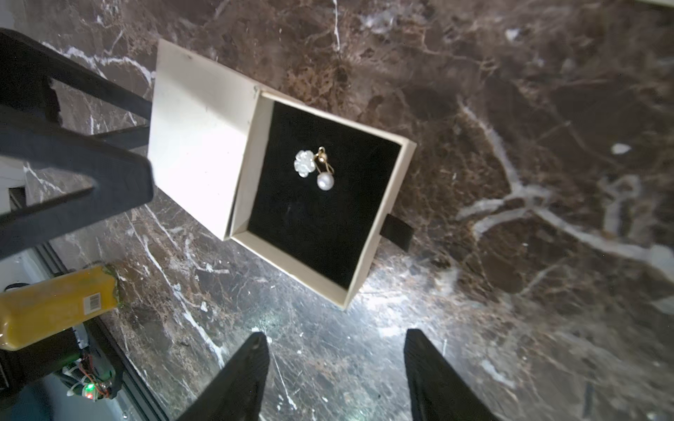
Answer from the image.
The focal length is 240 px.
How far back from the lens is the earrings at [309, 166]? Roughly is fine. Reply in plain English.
117 mm.
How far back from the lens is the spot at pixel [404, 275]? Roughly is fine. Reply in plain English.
126 mm.
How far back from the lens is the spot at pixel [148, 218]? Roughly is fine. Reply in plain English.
233 mm.
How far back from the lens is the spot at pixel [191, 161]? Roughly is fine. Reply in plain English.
132 mm.
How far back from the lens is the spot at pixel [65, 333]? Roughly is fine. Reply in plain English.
327 mm.
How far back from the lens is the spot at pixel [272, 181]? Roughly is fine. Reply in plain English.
130 mm.
